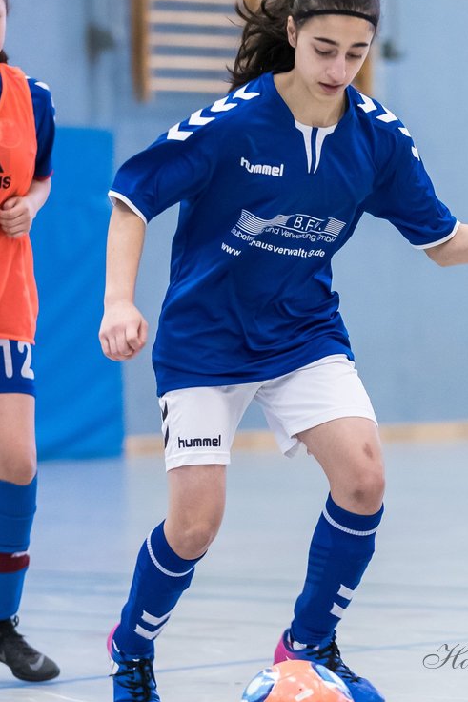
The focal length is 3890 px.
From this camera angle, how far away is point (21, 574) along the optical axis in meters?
9.09

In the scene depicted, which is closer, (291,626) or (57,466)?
(291,626)

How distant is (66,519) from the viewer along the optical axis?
1728 cm

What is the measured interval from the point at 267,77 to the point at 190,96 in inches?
801

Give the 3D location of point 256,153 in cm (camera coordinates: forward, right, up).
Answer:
(769, 5, 39)

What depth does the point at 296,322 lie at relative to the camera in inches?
312

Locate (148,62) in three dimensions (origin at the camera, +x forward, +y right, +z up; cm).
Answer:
(2736, -60, 202)

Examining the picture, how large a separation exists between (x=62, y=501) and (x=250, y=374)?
11.7m

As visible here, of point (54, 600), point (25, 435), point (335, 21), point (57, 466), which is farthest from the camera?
point (57, 466)

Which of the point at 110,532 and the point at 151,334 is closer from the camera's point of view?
the point at 110,532

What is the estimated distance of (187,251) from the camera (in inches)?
312

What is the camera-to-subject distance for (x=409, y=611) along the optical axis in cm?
1088

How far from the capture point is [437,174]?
99.5 feet

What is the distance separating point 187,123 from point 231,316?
1.30 ft

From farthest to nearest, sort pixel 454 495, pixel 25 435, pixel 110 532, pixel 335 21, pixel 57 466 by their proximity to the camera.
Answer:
pixel 57 466
pixel 454 495
pixel 110 532
pixel 25 435
pixel 335 21

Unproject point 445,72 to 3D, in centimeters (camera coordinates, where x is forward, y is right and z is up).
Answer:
(3068, 167, 219)

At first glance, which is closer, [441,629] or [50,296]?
[441,629]

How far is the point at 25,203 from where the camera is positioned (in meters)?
8.92

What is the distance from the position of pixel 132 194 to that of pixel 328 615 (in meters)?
0.99

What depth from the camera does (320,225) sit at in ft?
25.7

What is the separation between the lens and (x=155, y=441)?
2804 centimetres

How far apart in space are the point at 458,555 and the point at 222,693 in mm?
5462

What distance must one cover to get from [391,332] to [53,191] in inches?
210
